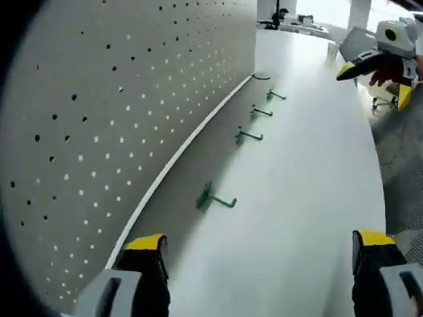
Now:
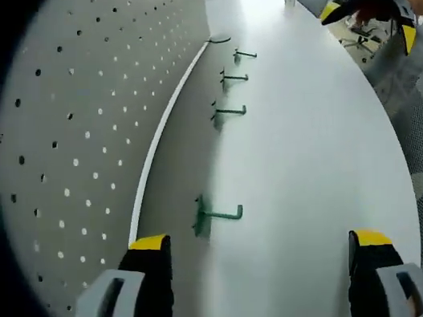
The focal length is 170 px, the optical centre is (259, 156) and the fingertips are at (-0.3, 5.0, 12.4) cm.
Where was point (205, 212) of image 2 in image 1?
[209, 194]
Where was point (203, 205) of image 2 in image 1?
[209, 189]
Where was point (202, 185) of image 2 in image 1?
[213, 177]
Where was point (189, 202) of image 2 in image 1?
[200, 184]
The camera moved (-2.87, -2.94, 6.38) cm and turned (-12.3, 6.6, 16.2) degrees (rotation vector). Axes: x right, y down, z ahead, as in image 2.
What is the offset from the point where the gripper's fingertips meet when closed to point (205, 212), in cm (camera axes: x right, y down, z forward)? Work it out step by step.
Match in image 1: (209, 194)
Lens distortion: small
Without the rotation = (209, 194) rotated by (12.3, -6.6, -16.2) degrees = (197, 173)
Parallax in y = 173 − 212 = -39 px
Pixels from centre = 173 − 156 = 17 px
Depth = (focal length × move down − pixels from centre × move ahead) ÷ parallax = (170 × (-2.94) − 17 × 6.38) ÷ (-39) = (-499.8 − 108.46) ÷ (-39) = -608.26 ÷ (-39) = 15.6 cm
Right of the camera ≈ -5.3 cm
Down from the camera ≈ 5.5 cm
From the fingertips = (right, down, depth) − fingertips = (-5.3, 5.5, 15.6) − (-0.3, 5.0, 12.4) = (-5.0, 0.5, 3.2) cm
If I closed now, would that point be between the fingertips? no
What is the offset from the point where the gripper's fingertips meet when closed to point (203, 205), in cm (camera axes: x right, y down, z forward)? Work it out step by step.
Match in image 1: (209, 189)
Lens distortion: small
Without the rotation = (209, 189) rotated by (12.3, -6.6, -16.2) degrees = (195, 169)
Parallax in y = 169 − 205 = -36 px
Pixels from centre = 169 − 156 = 13 px
Depth = (focal length × move down − pixels from centre × move ahead) ÷ parallax = (170 × (-2.94) − 13 × 6.38) ÷ (-36) = (-499.8 − 82.94) ÷ (-36) = -582.74 ÷ (-36) = 16.2 cm
Right of the camera ≈ -5.7 cm
Down from the camera ≈ 5.0 cm
From the fingertips = (right, down, depth) − fingertips = (-5.7, 5.0, 16.2) − (-0.3, 5.0, 12.4) = (-5.4, 0.0, 3.8) cm
If I closed now, would that point be between the fingertips? no
